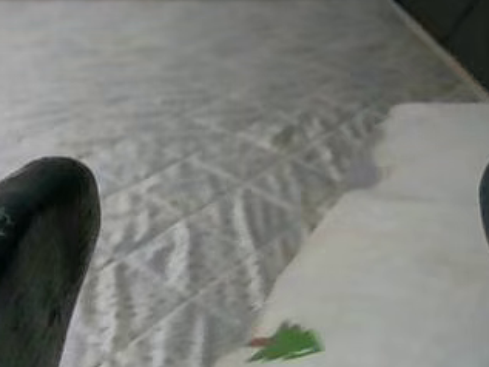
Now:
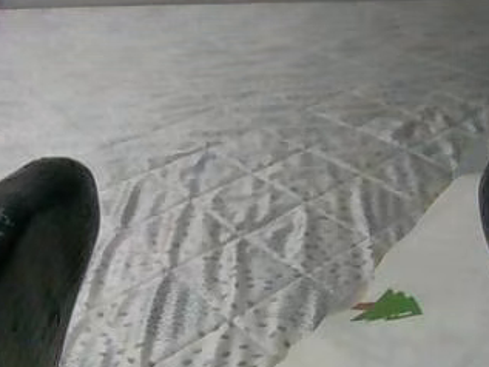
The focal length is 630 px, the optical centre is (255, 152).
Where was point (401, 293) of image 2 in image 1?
[299, 327]
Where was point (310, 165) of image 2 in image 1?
[190, 177]
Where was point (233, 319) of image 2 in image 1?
[115, 355]
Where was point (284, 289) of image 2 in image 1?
[169, 315]
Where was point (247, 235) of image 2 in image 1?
[126, 257]
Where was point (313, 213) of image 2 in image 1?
[196, 229]
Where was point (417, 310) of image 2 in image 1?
[318, 346]
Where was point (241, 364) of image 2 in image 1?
out of view
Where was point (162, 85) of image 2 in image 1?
[23, 90]
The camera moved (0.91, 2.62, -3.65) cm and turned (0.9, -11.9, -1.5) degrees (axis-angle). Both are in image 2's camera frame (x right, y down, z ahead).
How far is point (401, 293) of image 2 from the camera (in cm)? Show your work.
Match in image 1: (299, 327)
Lens distortion: small
With the camera's turn undone = (299, 327) rotated by (-0.9, 11.9, 1.5) degrees = (430, 347)
Parallax in y = 347 - 293 = 54 px
Pixels from centre = 347 - 152 = 195 px
Depth = (focal length * move down - pixels from centre * move ahead) / parallax = (630 * 2.62 - 195 * (-3.65)) / 54 = (1650.6 - (-711.75)) / 54 = 2362.35 / 54 = 43.7 cm
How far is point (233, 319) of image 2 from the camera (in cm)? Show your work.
Match in image 1: (115, 355)
Lens distortion: small
With the camera's turn undone = (115, 355) rotated by (-0.9, 11.9, 1.5) degrees = (242, 359)
Parallax in y = 359 - 319 = 40 px
Pixels from centre = 359 - 152 = 207 px
Depth = (focal length * move down - pixels from centre * move ahead) / parallax = (630 * 2.62 - 207 * (-3.65)) / 40 = (1650.6 - (-755.55)) / 40 = 2406.15 / 40 = 60.2 cm
